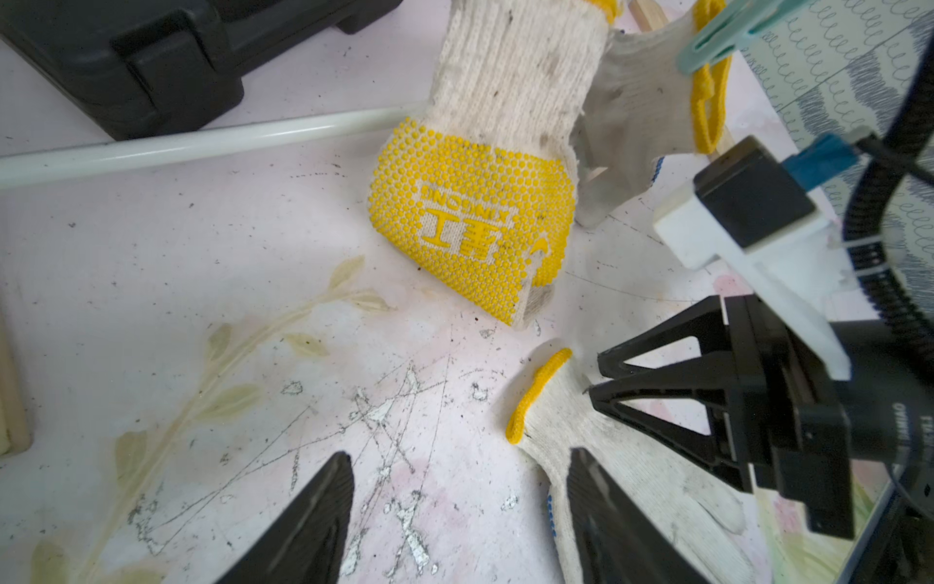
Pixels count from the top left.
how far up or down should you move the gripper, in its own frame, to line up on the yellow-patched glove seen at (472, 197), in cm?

Up by 4.9 cm

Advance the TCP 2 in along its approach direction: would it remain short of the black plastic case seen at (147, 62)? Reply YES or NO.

YES

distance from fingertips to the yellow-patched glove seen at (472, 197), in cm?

11.7 cm

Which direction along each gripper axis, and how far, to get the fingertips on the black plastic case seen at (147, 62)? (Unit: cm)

Left by 14.3 cm, then up by 10.5 cm, then forward by 11.4 cm

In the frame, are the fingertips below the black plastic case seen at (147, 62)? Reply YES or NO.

YES

